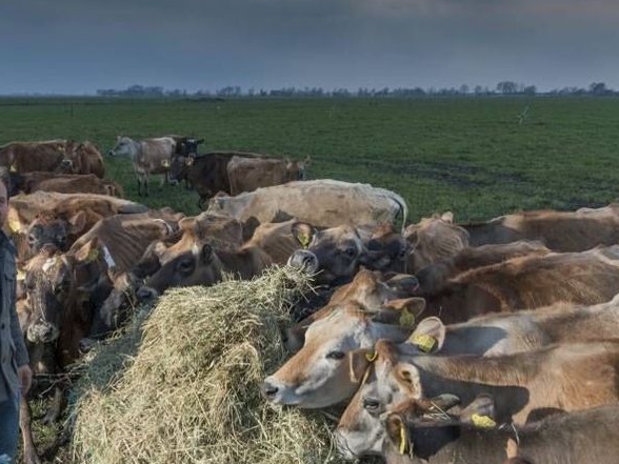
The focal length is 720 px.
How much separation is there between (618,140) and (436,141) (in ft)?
38.0

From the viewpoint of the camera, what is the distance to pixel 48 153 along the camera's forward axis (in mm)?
23185

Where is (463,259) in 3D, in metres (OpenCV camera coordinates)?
(1.60, 0.28, 7.72)

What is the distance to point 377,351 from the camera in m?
4.69

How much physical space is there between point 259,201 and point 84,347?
785 cm

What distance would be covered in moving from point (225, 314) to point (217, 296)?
289 millimetres

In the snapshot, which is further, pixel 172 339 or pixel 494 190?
pixel 494 190

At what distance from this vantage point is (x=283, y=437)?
485 centimetres

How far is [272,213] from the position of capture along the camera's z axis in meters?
13.5

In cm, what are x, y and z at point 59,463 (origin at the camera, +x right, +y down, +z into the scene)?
(-215, 199, 607)

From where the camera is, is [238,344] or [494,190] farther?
[494,190]

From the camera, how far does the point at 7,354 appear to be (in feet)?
14.4

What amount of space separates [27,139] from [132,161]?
18949 mm

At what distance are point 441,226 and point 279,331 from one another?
5137 millimetres

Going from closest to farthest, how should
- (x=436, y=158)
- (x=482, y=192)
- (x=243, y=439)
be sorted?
(x=243, y=439)
(x=482, y=192)
(x=436, y=158)

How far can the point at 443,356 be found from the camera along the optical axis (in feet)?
16.4

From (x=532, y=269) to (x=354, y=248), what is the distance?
1.86 m

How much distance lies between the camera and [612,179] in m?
27.2

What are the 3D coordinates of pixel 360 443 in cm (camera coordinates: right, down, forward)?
(31, 133, 459)

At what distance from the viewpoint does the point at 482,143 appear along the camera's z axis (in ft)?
141

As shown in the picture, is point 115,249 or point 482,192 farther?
point 482,192

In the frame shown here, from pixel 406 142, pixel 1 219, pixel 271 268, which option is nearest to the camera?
pixel 1 219

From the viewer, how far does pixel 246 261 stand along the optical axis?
8179 mm
